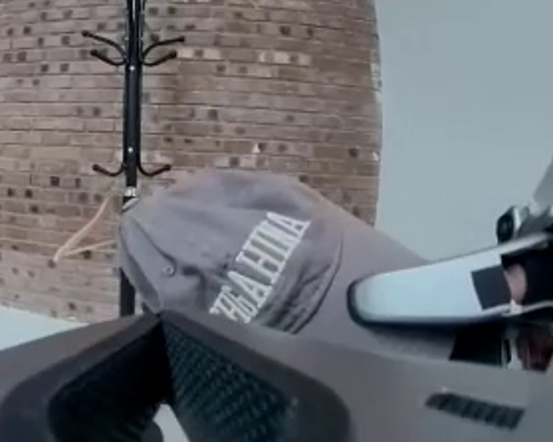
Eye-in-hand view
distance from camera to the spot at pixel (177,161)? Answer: roughly 111.0 centimeters
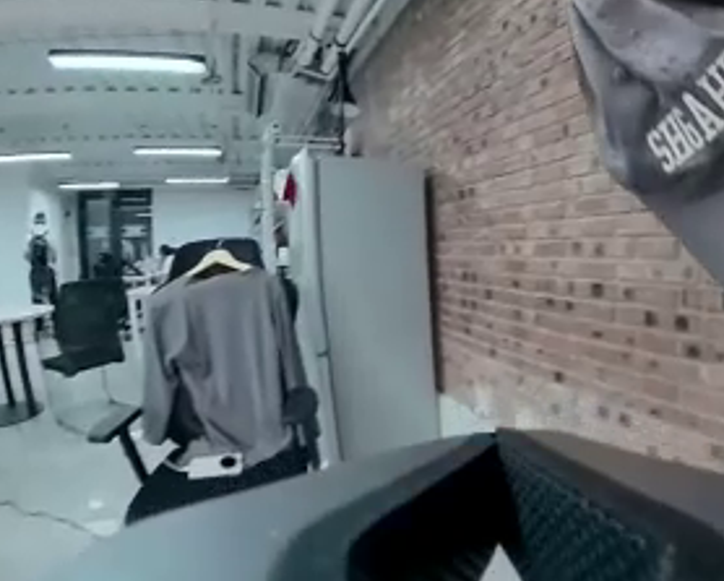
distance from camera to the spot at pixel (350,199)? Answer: roughly 172.6 centimeters
